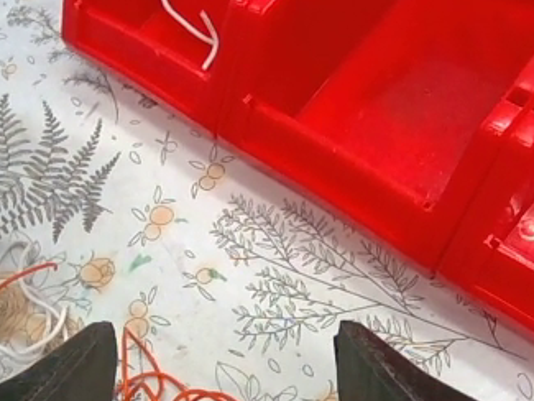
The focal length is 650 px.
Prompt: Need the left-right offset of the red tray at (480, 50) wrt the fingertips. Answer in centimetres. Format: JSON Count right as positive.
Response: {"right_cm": 12.8}

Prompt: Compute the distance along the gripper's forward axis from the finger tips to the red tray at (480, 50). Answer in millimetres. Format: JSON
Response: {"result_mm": 209}

